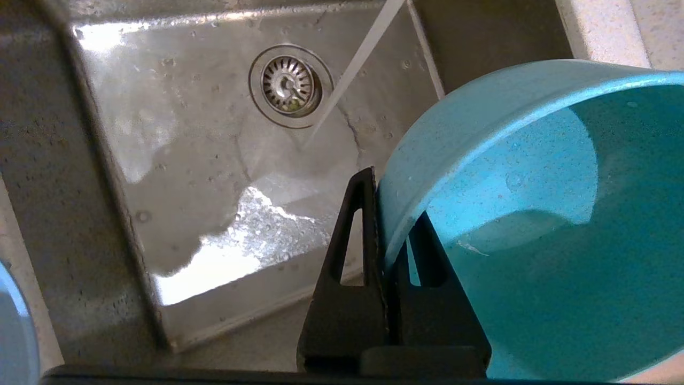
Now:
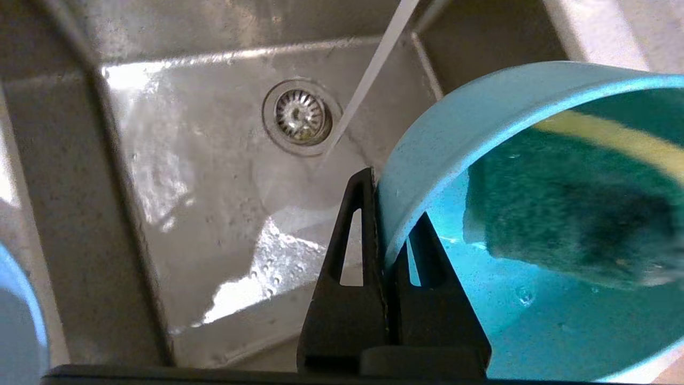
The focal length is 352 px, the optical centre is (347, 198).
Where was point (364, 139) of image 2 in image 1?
[354, 111]
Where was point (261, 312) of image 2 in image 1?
[248, 283]
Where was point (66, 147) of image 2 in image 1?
[39, 120]
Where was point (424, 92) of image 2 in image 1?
[416, 62]
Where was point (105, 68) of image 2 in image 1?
[76, 27]
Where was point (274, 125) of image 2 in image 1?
[261, 94]
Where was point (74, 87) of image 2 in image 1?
[42, 50]
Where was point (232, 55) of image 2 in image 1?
[216, 17]
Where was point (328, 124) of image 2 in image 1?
[317, 93]
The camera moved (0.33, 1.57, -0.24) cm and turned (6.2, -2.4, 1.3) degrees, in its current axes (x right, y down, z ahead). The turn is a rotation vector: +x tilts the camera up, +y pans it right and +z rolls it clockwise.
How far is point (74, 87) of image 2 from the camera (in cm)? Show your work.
In image 1: (42, 50)
Lens distortion: small
With the camera's turn undone = (42, 50) rotated by (-6.2, 2.4, -1.3) degrees = (75, 103)
Parallax in y = 103 - 87 = 16 px
Pixels from centre = 103 - 198 = -95 px
Depth = (focal length · move down - pixels from centre · move ahead) / parallax = (352 · 1.57 - (-95) · (-0.24)) / 16 = (552.64 - 22.8) / 16 = 529.84 / 16 = 33.1 cm
